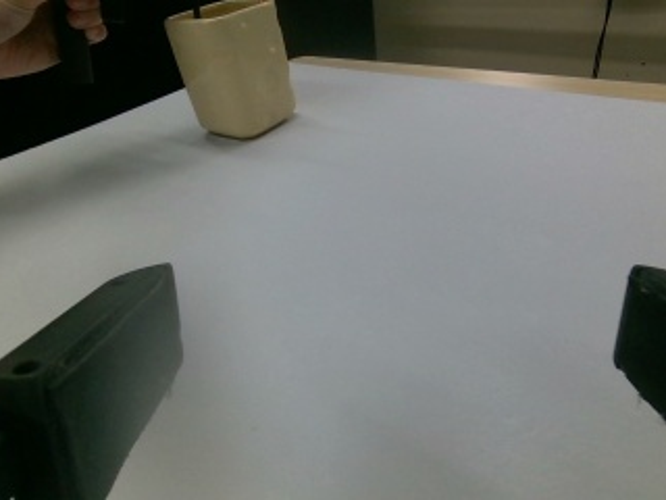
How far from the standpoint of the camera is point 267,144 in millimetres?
426

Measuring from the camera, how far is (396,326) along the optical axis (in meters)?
0.218

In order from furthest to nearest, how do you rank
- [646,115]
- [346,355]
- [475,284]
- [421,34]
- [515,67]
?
[421,34] > [515,67] > [646,115] > [475,284] > [346,355]

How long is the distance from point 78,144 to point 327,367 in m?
0.465

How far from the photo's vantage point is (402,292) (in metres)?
0.236

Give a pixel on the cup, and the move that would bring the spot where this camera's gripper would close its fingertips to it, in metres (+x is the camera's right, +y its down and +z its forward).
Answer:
[234, 67], offset (-0.100, -0.166, 0.287)

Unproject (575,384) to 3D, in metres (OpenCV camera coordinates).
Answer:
(0.097, 0.054, 0.175)

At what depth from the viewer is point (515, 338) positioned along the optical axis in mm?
199

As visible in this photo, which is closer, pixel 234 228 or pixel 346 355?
pixel 346 355

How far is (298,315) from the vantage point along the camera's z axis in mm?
237

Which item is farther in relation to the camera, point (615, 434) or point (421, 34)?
point (421, 34)

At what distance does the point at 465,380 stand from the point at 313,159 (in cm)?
24.8

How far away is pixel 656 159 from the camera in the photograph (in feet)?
0.951

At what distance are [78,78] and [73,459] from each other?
1.418 ft

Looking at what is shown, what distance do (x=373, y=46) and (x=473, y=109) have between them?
109.9 centimetres

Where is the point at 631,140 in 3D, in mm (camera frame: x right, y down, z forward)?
(217, -79, 315)

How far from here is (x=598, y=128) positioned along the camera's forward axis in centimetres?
34.0

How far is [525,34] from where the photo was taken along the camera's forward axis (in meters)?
1.376
